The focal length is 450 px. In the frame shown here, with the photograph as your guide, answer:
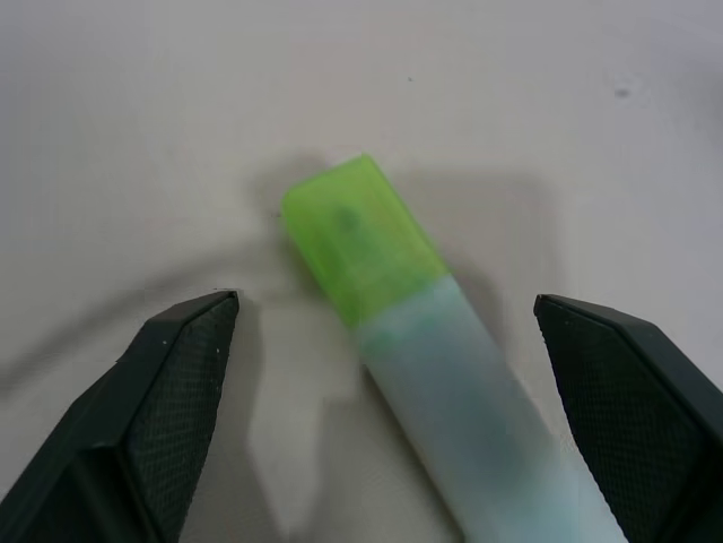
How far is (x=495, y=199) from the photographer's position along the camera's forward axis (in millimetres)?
124

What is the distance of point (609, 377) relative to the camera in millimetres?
74

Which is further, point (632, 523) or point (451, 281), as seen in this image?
point (451, 281)

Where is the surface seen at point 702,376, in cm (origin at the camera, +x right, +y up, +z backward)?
(5.0, -1.5, -6.4)

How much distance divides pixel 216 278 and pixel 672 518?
9.5 centimetres

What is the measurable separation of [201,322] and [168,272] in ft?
0.091

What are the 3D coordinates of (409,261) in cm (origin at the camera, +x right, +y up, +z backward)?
(1.1, 0.2, -9.8)

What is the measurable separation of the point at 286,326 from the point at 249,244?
0.074 feet

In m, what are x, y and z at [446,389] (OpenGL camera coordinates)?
(0.018, -0.024, -0.092)

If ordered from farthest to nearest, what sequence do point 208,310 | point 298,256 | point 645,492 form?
point 298,256, point 208,310, point 645,492

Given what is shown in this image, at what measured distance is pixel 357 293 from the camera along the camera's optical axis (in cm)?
9.6

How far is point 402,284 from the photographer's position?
0.096m

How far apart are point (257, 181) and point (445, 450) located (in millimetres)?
78

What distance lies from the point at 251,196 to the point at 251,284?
0.024m

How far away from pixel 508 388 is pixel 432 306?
25mm

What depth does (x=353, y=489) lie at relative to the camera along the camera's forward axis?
3.68 inches

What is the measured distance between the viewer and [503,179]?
0.415ft

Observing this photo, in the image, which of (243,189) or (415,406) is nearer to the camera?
(415,406)

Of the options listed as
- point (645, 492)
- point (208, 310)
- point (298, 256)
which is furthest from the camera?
point (298, 256)

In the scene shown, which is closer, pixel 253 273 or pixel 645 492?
pixel 645 492

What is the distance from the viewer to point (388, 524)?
92 mm

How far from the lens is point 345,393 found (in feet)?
0.329

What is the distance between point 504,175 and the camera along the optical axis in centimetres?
12.7
